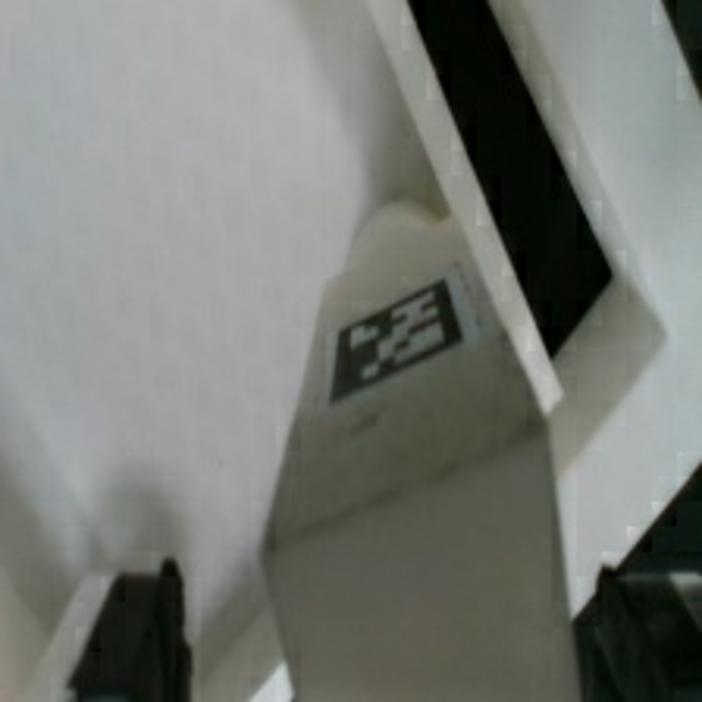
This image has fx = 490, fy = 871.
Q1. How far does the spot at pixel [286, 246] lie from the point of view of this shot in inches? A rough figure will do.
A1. Around 5 inches.

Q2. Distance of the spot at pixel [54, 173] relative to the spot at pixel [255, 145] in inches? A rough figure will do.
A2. Around 2 inches.

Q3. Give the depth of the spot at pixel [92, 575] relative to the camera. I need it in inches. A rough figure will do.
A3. Around 6 inches.

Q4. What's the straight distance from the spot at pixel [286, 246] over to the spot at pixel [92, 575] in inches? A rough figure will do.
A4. Around 4 inches.

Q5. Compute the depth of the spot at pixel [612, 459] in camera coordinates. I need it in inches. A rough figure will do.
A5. Around 5 inches.

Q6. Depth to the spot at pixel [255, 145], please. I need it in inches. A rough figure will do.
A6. Around 5 inches.

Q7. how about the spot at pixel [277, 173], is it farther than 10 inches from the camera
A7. No.

